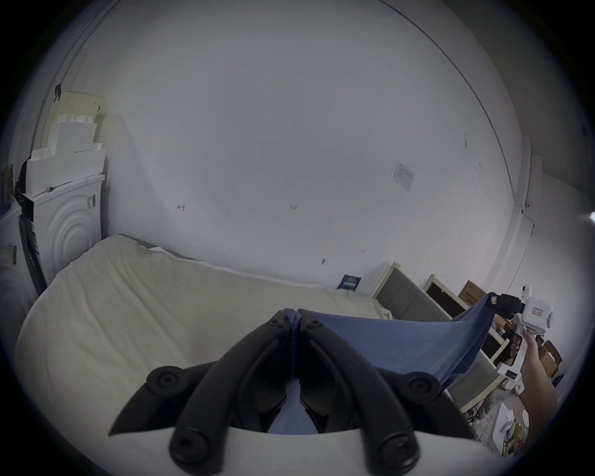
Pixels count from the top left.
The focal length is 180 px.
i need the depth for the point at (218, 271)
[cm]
91.7 cm or so.
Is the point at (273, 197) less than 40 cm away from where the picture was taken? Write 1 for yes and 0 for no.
0
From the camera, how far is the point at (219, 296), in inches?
29.5 in or so.
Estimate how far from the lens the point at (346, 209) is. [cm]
109.5 cm, roughly.
